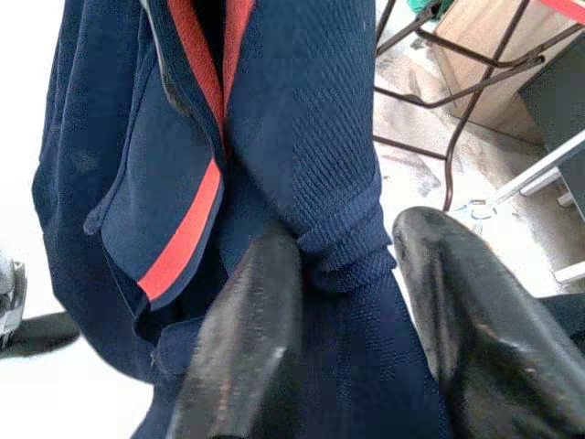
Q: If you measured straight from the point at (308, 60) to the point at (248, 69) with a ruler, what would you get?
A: 1.7 cm
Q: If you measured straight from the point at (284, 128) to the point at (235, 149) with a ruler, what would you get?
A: 2.2 cm
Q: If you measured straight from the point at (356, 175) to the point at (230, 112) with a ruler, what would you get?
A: 3.8 cm
